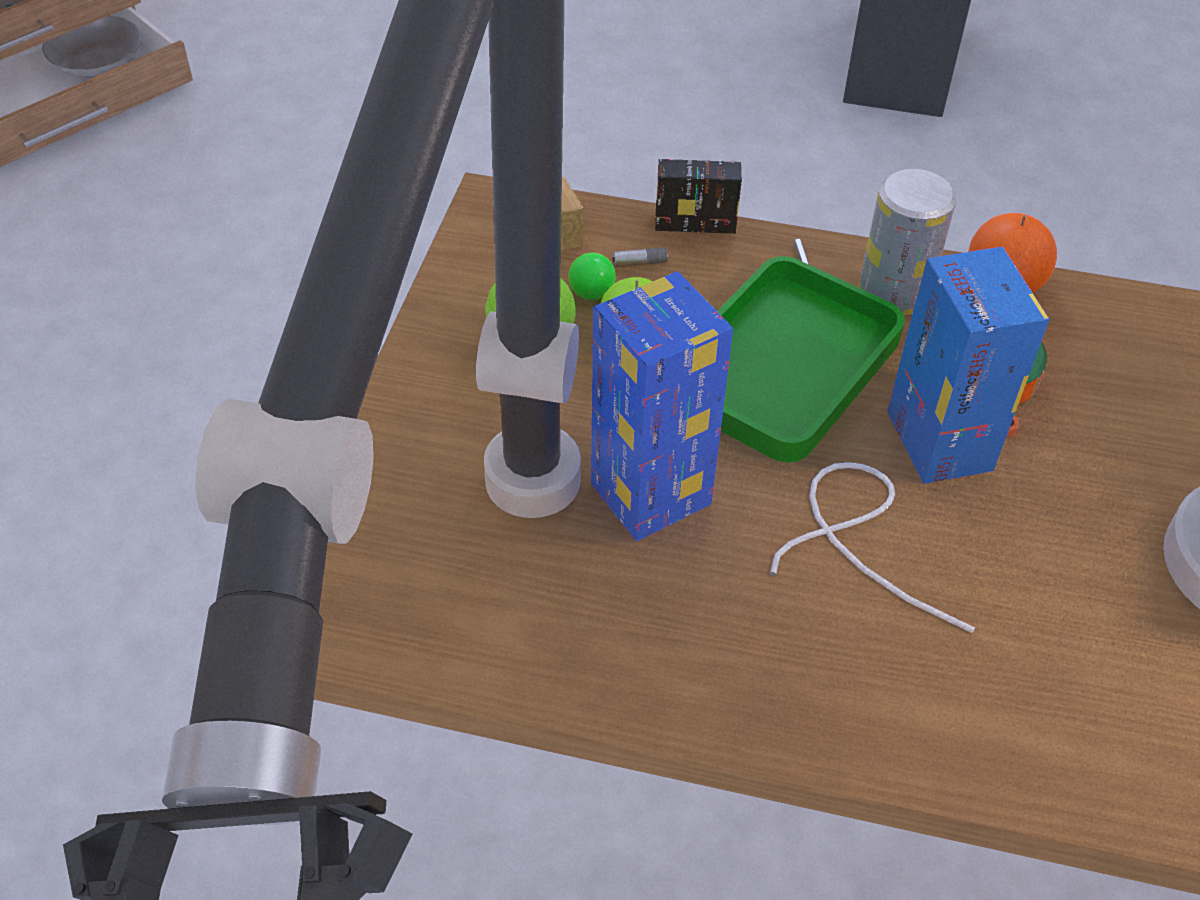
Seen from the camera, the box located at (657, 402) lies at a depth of 0.96 metres.
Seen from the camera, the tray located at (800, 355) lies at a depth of 1.21 metres.
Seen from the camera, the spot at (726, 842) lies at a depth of 1.69 metres.
